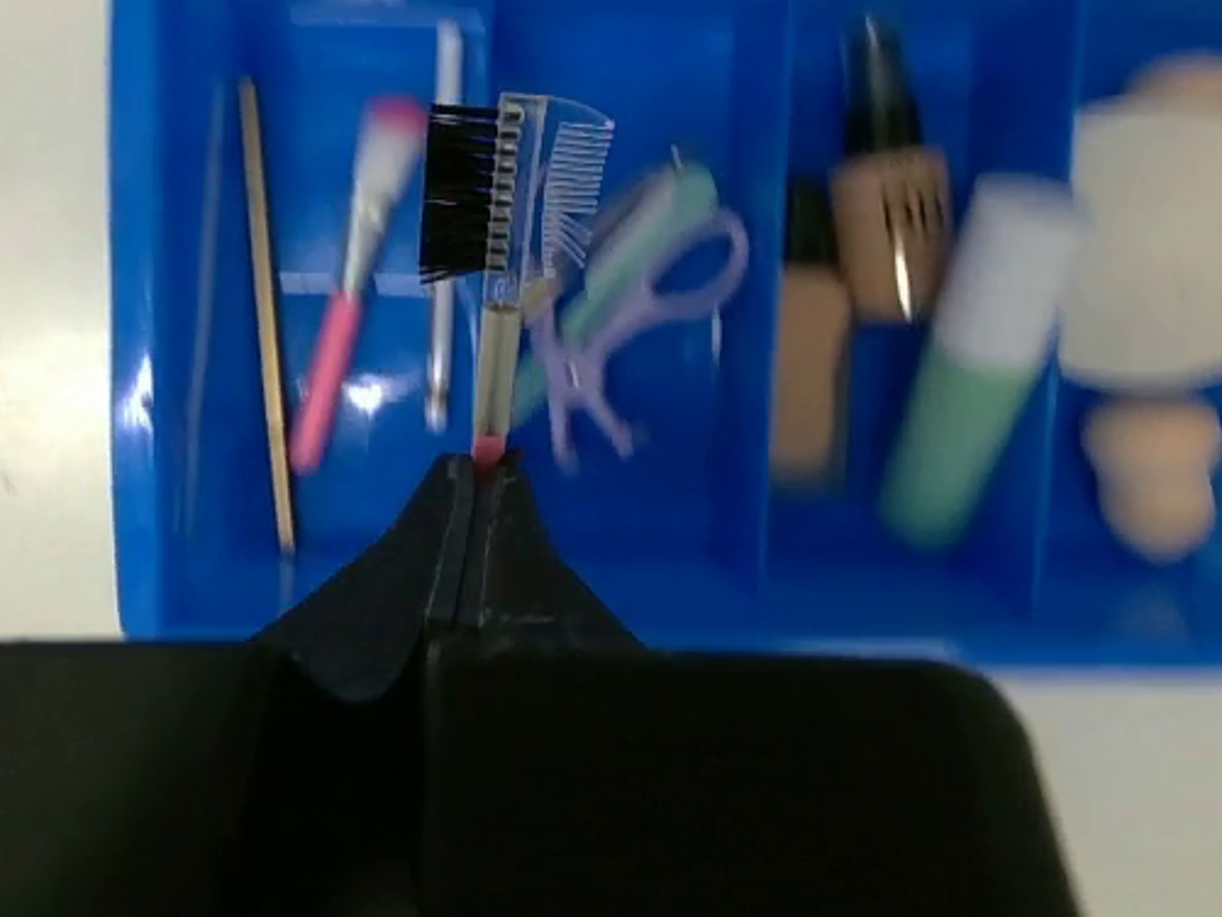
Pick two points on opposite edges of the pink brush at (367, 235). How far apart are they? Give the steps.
Real size ~ 12.6 cm
Edge pixels: (308, 471), (402, 98)
Size in pixels = sqrt((402 - 308)**2 + (471 - 98)**2) = 385 px
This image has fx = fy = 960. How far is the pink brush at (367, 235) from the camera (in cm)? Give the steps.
Depth = focal length * real size / size in pixels = 960 * 12.6 / 385 = 31.4 cm
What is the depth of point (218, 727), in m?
0.035
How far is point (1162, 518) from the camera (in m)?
0.305
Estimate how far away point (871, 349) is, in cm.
31.7
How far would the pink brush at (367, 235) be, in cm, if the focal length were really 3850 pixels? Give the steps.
Depth = focal length * real size / size in pixels = 3850 * 12.6 / 385 = 126.0 cm
